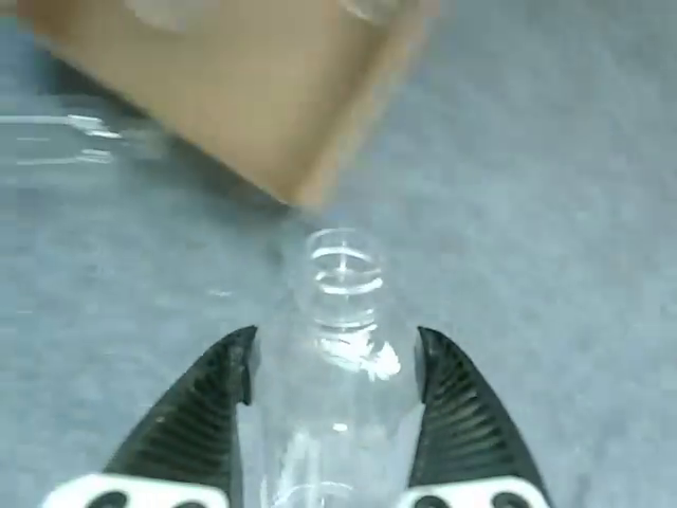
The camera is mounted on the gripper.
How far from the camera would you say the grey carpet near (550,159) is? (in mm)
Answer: 276 millimeters
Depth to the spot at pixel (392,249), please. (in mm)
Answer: 270 millimeters
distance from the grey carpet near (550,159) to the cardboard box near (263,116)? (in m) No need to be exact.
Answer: 0.16 meters
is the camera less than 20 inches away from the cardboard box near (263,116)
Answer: yep
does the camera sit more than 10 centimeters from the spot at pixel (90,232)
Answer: yep
